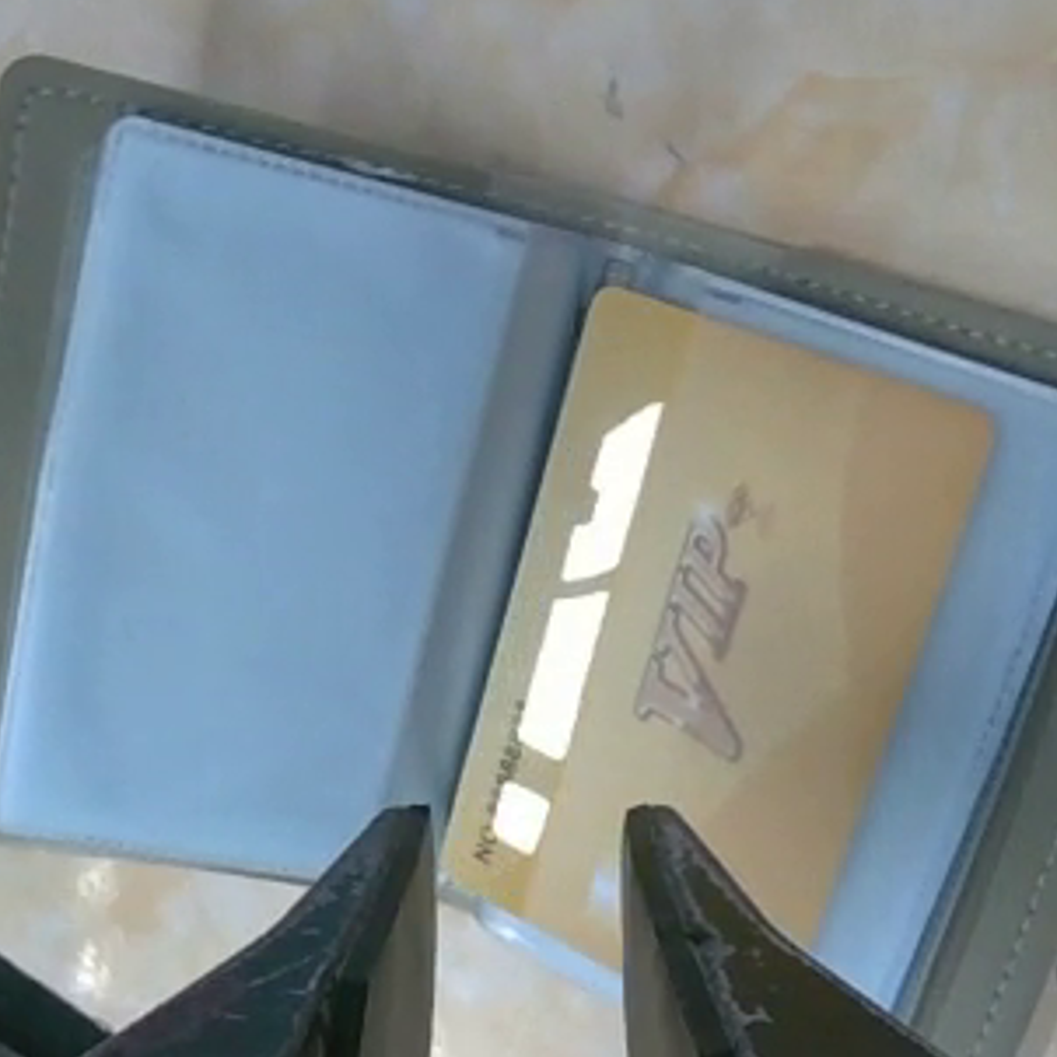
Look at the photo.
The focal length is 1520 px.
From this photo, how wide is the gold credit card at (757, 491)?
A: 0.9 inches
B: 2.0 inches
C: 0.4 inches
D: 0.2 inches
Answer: B
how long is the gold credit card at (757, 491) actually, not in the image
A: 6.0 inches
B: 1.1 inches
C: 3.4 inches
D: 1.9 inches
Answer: C
